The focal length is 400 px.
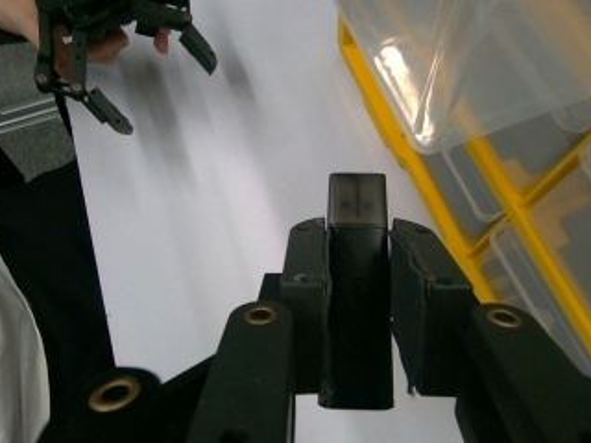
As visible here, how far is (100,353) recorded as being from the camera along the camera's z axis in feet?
1.27

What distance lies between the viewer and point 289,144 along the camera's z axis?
1.300 ft

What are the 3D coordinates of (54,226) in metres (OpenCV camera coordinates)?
(-0.251, 0.005, 0.433)

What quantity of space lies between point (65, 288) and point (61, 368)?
0.07 metres

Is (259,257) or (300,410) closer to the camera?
(300,410)

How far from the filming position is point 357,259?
0.09m

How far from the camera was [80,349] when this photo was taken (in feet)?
1.26

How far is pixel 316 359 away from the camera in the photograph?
0.07 m

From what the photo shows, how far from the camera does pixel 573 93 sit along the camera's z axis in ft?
0.44

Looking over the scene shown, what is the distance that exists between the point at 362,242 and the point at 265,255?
27.1cm

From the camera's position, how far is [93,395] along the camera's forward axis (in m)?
0.05

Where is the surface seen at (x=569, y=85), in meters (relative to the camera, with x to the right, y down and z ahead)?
(0.095, -0.047, 0.133)

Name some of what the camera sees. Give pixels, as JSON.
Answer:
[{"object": "small black block", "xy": [355, 209]}]

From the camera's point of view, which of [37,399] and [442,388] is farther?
[37,399]

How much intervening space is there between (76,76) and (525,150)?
12.52 inches

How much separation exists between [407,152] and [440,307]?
0.31 metres

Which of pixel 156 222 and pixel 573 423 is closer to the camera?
pixel 573 423

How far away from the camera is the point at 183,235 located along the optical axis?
367 mm
